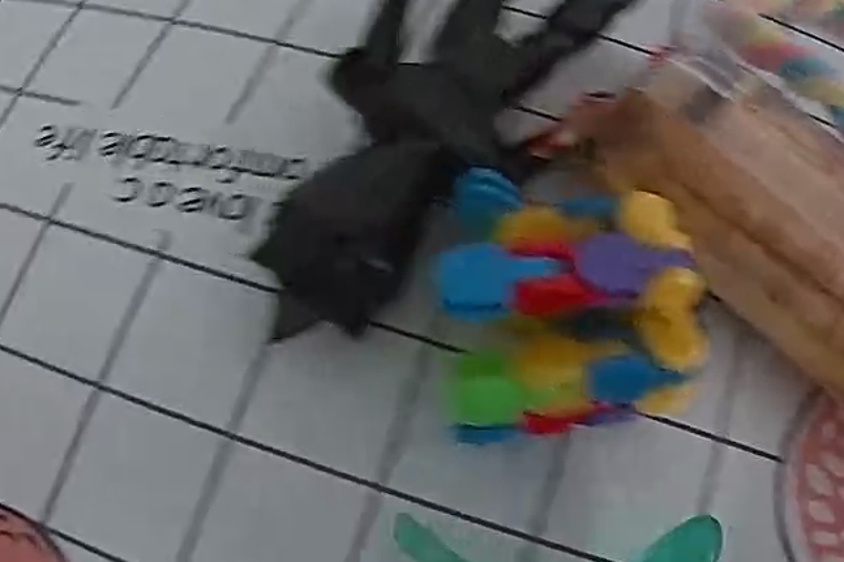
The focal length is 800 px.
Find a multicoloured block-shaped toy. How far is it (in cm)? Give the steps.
Pixel: (592, 288)
Endpoints: (445, 310), (702, 280)
Apparent size = sqrt((702 - 445)^2 + (310 - 280)^2) = 259 px
Actual size: about 3.9 cm
Depth = focal length * actual size / apparent size = 800 * 3.9 / 259 = 12.0 cm
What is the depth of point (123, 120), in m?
0.159
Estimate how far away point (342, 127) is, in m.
0.163
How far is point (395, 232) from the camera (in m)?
0.131
